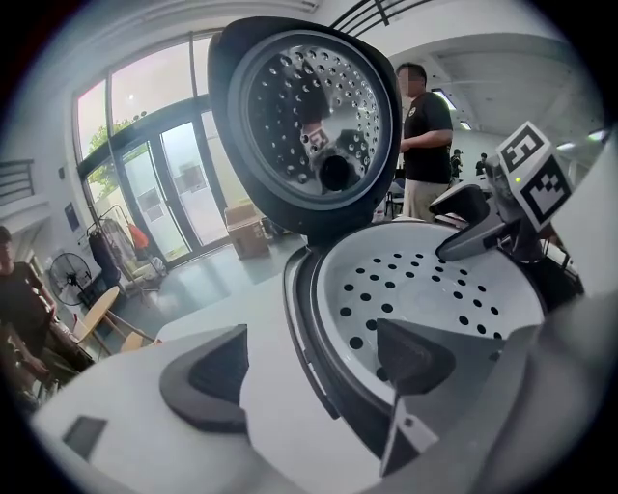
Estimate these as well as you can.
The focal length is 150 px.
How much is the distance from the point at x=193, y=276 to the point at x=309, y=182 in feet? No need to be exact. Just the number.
9
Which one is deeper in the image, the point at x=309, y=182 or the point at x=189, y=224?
point at x=189, y=224
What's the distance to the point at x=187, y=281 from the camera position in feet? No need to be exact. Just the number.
6
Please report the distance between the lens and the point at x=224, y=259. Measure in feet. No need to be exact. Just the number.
7
